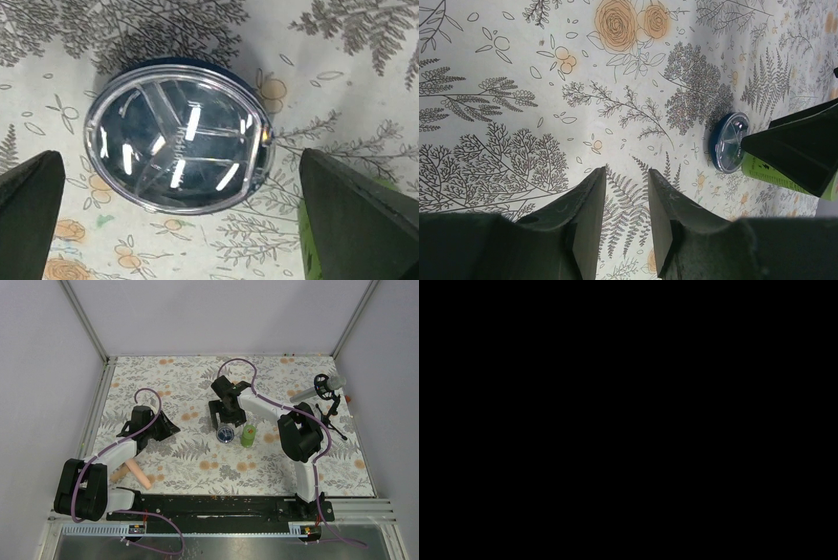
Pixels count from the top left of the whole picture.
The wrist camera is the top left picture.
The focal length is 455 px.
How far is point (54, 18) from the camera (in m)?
0.171
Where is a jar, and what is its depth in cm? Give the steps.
Pixel: (177, 136)
Edge pixels: (85, 134), (270, 142)
Size in pixels = sqrt((270 - 85)^2 + (142 - 134)^2) = 185 px
Actual size: about 7.4 cm
Distance = focal length * actual size / size in pixels = 455 * 7.4 / 185 = 18.2 cm
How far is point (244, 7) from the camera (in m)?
0.161
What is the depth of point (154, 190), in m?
0.191
